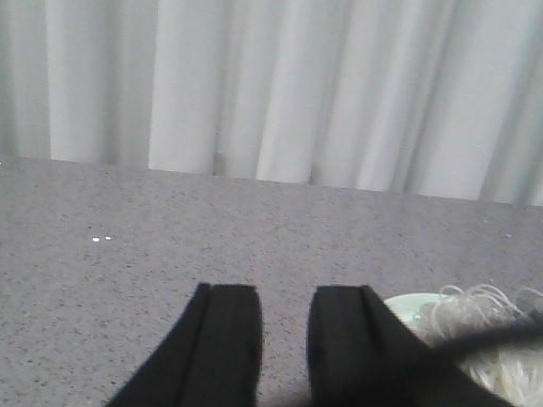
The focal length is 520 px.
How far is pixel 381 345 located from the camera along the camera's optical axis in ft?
0.29

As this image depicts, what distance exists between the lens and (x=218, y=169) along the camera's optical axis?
29.76 inches

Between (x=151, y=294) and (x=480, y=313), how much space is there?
280mm

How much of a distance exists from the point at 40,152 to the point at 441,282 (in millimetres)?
555

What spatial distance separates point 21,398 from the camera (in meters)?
0.37

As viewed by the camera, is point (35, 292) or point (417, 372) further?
point (35, 292)

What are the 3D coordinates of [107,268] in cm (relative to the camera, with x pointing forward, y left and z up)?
(50.9, 15.6, -6.2)

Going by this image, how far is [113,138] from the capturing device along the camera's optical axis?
739mm

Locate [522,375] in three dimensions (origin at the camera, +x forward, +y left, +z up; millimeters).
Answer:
(330, -159, -109)

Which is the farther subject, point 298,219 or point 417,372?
point 298,219

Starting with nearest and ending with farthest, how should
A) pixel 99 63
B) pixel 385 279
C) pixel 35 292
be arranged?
pixel 35 292, pixel 385 279, pixel 99 63

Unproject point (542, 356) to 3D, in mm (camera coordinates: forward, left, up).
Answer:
(342, -178, -100)

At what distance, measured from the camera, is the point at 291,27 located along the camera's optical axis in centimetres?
63.9

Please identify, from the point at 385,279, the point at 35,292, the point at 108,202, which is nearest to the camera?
the point at 35,292

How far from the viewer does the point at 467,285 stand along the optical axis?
1.796 ft

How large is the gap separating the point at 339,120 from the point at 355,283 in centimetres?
27.9

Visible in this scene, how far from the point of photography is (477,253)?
61.1 cm

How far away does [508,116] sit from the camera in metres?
0.71

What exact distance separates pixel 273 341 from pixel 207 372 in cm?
37.0

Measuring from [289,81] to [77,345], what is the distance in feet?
1.33

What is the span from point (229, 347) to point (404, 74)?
628 millimetres

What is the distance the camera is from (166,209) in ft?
2.05

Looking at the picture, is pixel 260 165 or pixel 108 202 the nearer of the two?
pixel 108 202
